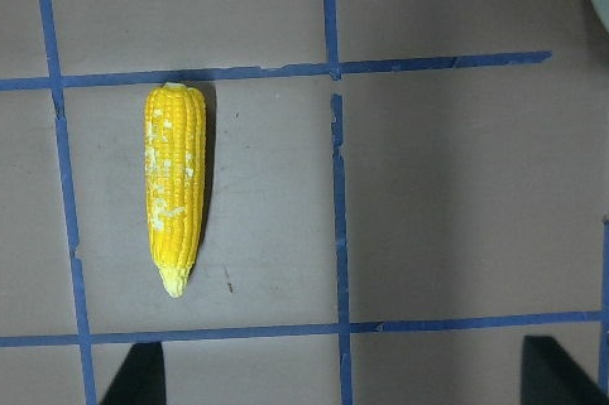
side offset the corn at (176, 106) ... 106 millimeters left
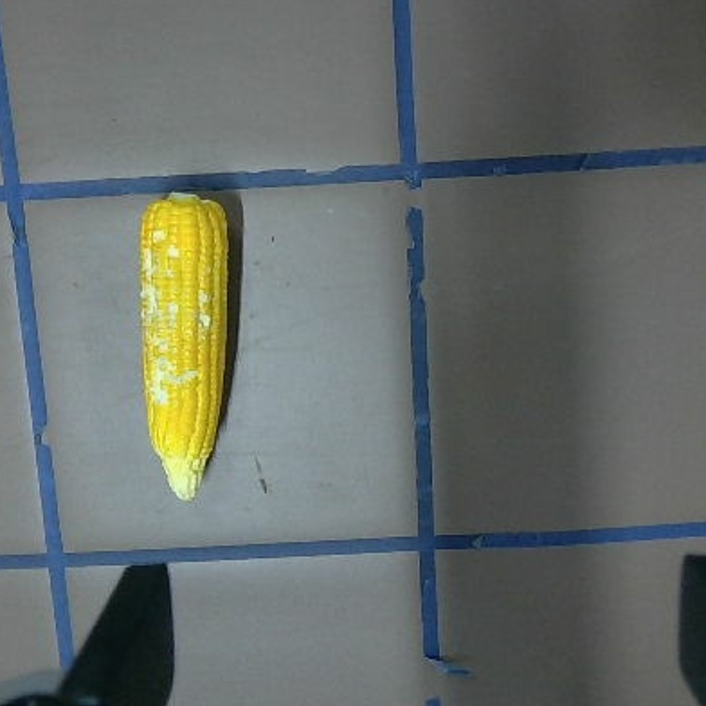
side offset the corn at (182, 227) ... 109 millimeters left
